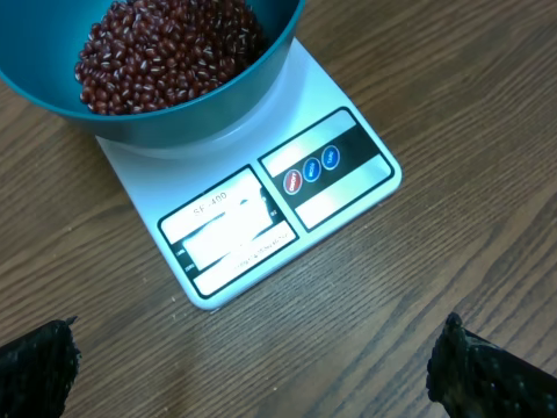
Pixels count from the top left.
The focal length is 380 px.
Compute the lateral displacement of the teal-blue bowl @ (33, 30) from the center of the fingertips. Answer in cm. Left 12.9 cm
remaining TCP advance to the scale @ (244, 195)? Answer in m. 0.141 m
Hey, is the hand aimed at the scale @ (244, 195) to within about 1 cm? Nope
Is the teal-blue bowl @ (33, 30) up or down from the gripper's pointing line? Up
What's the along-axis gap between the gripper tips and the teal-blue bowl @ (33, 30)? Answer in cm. 16.5 cm
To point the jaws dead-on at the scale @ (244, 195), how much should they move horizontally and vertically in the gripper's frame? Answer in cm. Left 1.0 cm; down 2.2 cm
